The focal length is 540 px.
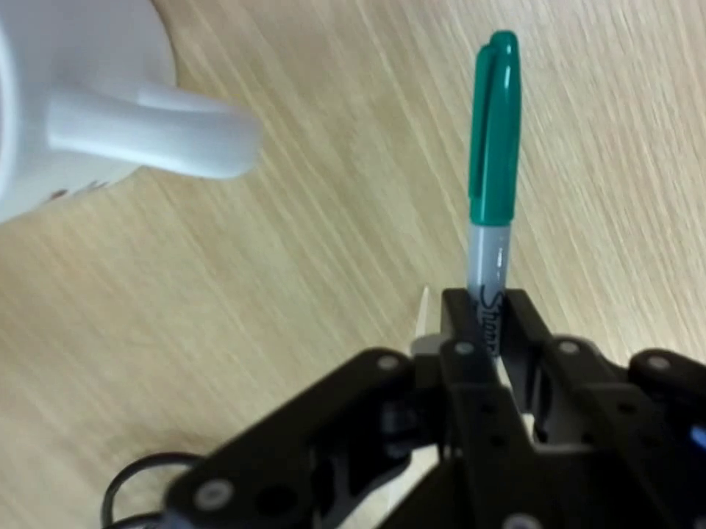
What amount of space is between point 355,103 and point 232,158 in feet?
0.284

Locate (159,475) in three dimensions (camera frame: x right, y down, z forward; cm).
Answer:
(-10.2, 11.2, 29.4)

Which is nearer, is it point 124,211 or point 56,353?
point 124,211

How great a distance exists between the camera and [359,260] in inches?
9.96

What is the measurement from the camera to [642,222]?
0.810 ft

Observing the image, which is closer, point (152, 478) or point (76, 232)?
point (76, 232)

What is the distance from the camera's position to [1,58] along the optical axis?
4.92 inches

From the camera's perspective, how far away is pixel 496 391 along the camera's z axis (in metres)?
0.102

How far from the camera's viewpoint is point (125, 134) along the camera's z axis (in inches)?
5.63

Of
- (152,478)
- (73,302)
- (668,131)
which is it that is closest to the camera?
(668,131)

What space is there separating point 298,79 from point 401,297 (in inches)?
4.29

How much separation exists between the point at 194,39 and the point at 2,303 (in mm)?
151

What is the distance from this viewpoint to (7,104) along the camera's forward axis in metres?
0.129

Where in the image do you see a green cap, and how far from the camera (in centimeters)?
[496,140], 14.8 centimeters

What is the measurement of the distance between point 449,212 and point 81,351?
0.188 m

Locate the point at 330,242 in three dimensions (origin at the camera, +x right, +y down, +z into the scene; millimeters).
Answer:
(-10, -10, 249)

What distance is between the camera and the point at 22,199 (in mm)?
147

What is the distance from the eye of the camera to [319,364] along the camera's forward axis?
273 mm
